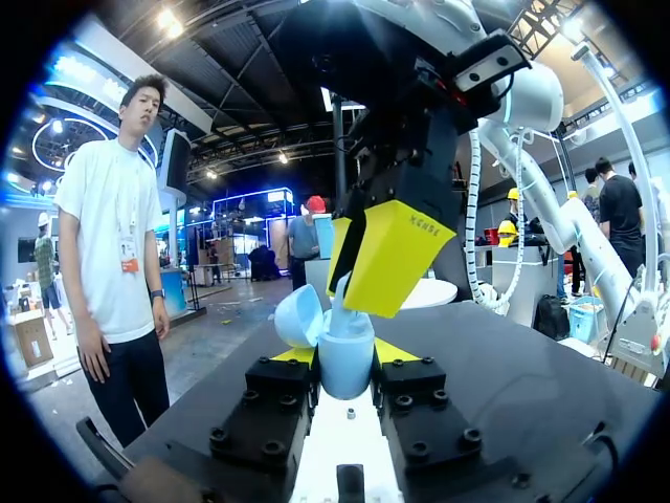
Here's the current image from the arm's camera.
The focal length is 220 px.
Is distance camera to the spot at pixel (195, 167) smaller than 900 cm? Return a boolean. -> True
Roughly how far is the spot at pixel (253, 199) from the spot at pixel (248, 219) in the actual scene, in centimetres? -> 57.3 cm.
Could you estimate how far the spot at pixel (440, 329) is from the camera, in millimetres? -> 474 mm.
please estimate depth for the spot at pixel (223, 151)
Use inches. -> 210.0 in.
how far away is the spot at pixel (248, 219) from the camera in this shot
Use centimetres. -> 540.7 cm.
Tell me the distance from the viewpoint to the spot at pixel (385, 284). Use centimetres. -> 7.2 cm.
